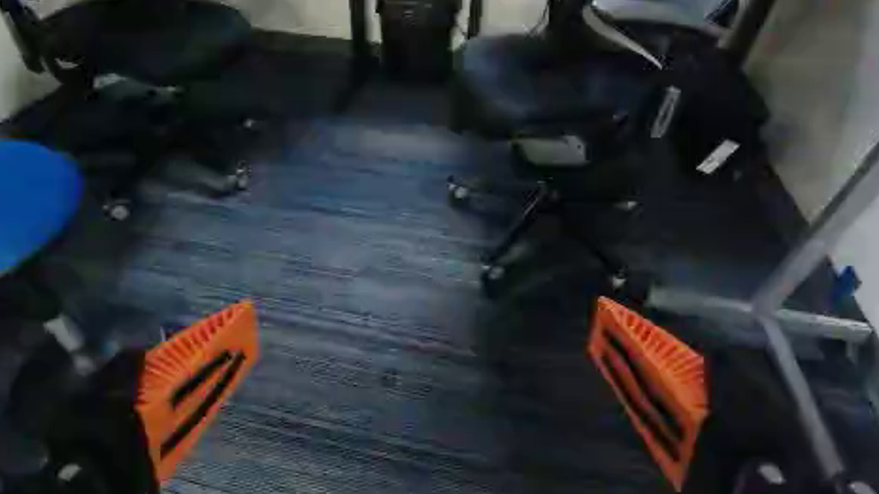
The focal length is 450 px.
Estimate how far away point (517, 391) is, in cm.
105.9
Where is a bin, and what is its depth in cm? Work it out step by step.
Pixel: (417, 27)
Endpoints: (379, 31), (451, 36)
Apparent size = √((451 - 379)² + (36 - 31)²) = 72 px
Actual size ≈ 33.7 cm
Depth = focal length × actual size / apparent size = 450 × 33.7 / 72 = 210.6 cm
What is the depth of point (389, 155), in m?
1.763
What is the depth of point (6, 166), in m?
0.708
